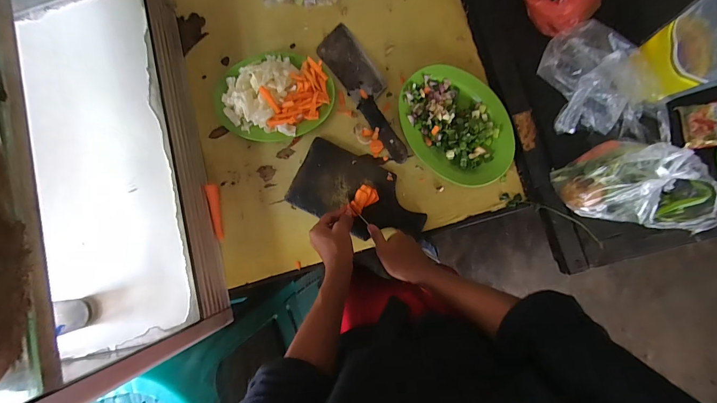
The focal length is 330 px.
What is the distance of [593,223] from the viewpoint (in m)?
0.636

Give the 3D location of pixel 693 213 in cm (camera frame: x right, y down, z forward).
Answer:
(55.4, 2.0, 54.9)

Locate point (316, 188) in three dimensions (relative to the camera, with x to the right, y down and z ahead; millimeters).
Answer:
(-83, -26, 660)

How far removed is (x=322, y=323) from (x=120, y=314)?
492 mm

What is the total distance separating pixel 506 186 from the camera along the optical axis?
2.082 feet

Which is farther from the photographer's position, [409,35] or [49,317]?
[409,35]

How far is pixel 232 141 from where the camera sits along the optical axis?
70.6cm

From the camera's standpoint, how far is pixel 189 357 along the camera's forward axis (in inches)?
22.61

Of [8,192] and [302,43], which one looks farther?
[302,43]

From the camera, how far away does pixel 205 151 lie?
2.354 ft

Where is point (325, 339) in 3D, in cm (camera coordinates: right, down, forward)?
(-3.8, 15.6, 37.9)

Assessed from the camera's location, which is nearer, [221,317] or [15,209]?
[15,209]

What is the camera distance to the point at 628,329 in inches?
56.44

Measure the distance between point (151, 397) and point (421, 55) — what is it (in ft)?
2.578

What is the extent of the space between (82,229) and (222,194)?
0.251 meters

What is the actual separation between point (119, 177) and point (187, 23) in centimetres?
38.9

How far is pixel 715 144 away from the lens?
57.8 centimetres

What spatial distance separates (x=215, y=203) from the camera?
0.689m

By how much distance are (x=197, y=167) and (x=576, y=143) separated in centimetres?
73.5

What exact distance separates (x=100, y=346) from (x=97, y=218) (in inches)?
9.47

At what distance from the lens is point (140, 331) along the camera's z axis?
2.162 ft
